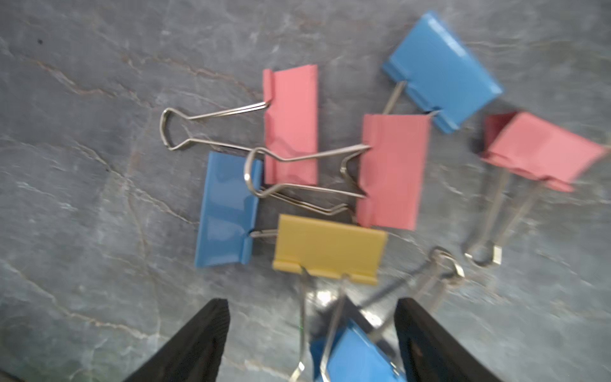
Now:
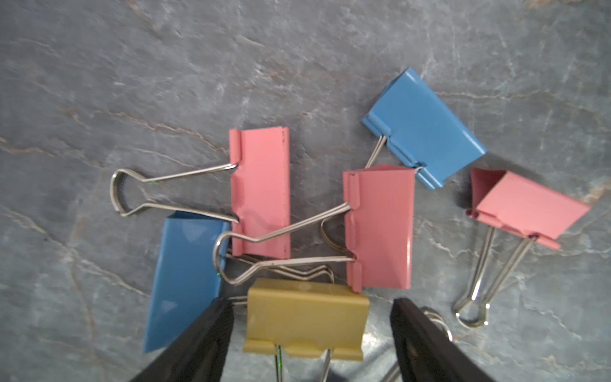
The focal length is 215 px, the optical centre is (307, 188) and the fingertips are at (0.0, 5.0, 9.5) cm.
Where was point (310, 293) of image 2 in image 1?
[334, 222]
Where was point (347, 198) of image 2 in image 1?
[365, 139]
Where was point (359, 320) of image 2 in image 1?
[375, 250]
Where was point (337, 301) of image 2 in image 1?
[357, 230]
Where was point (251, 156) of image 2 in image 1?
[282, 95]
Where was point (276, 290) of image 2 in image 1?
[304, 218]
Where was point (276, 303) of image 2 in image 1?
[304, 228]
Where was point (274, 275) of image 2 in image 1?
[301, 210]
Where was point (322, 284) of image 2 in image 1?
[344, 220]
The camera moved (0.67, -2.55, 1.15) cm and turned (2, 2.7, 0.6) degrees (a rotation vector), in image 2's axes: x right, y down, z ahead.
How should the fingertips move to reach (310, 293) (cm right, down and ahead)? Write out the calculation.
In image 1: (334, 222)
Lens distortion: small
Without the rotation = (334, 222) rotated by (-2, -2.7, -0.6) degrees = (324, 229)
Disparity in y = 229 - 293 = -64 px
Pixels from centre = 229 - 188 = 41 px
Depth = (focal length * move down - pixels from centre * move ahead) / disparity = (215 * (-2.55) - 41 * 1.15) / (-64) = (-548.25 - 47.15) / (-64) = -595.4 / (-64) = 9.3 cm
Right of the camera: about 0.1 cm
Down from the camera: about 4.3 cm
From the fingertips = (right, down, depth) - fingertips = (0.1, 4.3, 9.3) - (0.0, 5.0, 9.5) = (0.1, -0.7, -0.2) cm
Would the fingertips close on that exact spot? yes
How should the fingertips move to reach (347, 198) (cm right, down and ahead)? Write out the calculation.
In image 1: (365, 139)
Lens distortion: small
Without the rotation = (365, 139) rotated by (-2, -2.7, -0.6) degrees = (353, 147)
Disparity in y = 147 - 198 = -51 px
Pixels from centre = 147 - 188 = -41 px
Depth = (focal length * move down - pixels from centre * move ahead) / disparity = (215 * (-2.55) - (-41) * 1.15) / (-51) = (-548.25 - (-47.15)) / (-51) = -501.1 / (-51) = 9.8 cm
Right of the camera = (x - centre x) * depth / focal length = (347 - 307) * 9.8 / 215 = 1.8 cm
Down from the camera = (y - centre y) * depth / focal length = (198 - 188) * 9.8 / 215 = 0.5 cm
From the fingertips = (right, down, depth) - fingertips = (1.8, 0.5, 9.8) - (0.0, 5.0, 9.5) = (1.8, -4.5, 0.3) cm
Would the fingertips close on that exact spot? no
